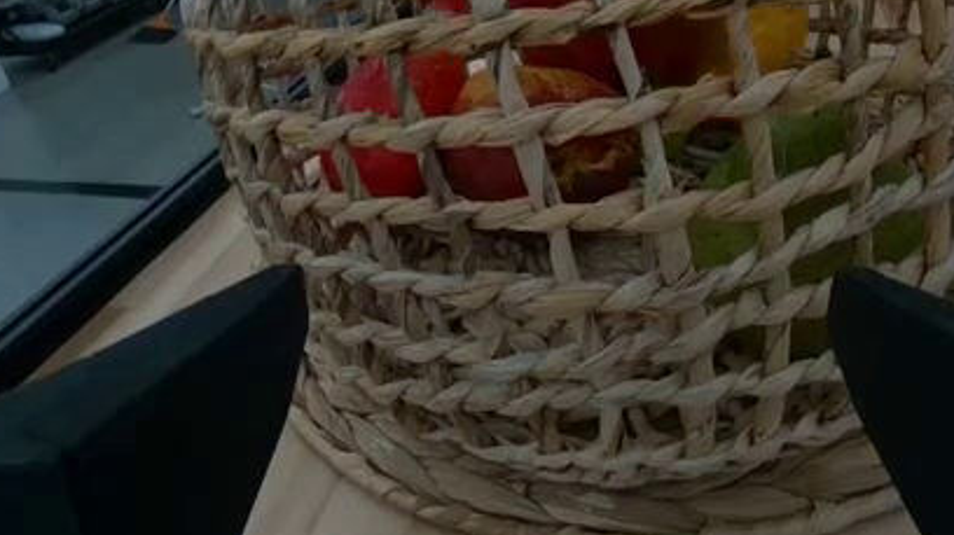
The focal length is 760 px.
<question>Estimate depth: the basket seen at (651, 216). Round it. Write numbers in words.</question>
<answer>eighteen centimetres</answer>
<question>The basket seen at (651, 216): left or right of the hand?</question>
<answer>right</answer>
